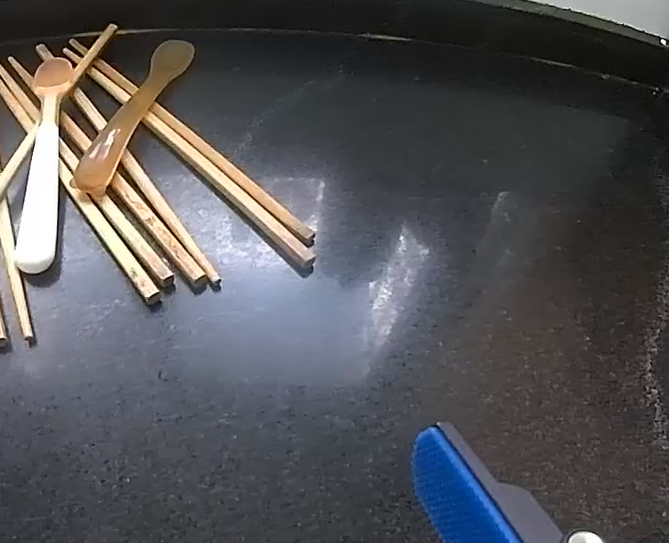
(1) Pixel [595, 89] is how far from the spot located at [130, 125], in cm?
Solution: Roughly 35.1 centimetres
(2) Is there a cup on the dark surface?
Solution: No, there is no cup in view.
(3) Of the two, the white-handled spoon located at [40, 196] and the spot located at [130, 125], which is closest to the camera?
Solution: The white-handled spoon
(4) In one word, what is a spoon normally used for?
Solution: Eating
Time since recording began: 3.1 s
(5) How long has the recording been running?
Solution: The recording has been running for 3.1 seconds.
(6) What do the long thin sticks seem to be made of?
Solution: Wood or bamboo
